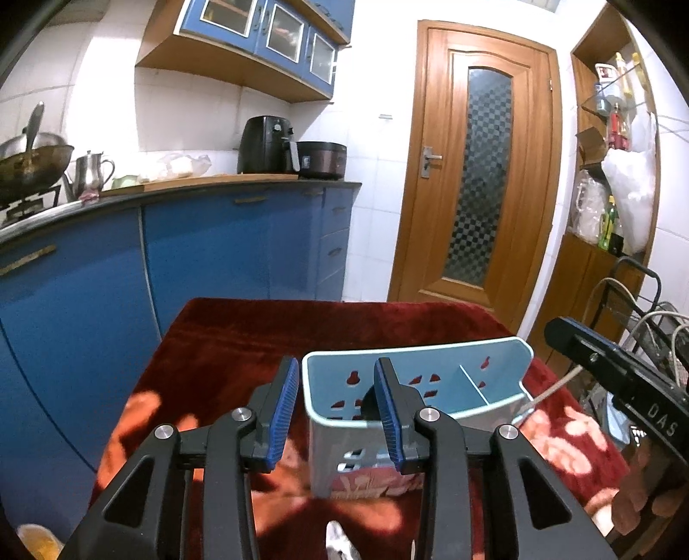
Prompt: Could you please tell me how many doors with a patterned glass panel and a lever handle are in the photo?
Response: Just one

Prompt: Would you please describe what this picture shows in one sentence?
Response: Black gripper jaws reach towards a pale blue plastic caddy on a dark red patterned cloth, in a kitchen with blue cabinets and a wooden door.

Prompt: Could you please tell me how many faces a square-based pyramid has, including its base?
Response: Five faces

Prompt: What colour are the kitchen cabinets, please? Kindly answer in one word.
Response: Blue

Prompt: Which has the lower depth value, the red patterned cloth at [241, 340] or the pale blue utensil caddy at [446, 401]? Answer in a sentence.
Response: Measured from the camera, the closer of the red patterned cloth at [241, 340] and the pale blue utensil caddy at [446, 401] is the pale blue utensil caddy.

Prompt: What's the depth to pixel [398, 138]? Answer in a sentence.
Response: The z-distance from the camera to pixel [398, 138] is 126.5 centimetres.

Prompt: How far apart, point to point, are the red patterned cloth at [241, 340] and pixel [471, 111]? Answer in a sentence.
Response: The segment joining the red patterned cloth at [241, 340] and pixel [471, 111] has a length of 151.6 centimetres.

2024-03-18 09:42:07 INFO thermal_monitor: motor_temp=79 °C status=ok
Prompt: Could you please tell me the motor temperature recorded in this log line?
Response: 79 °C

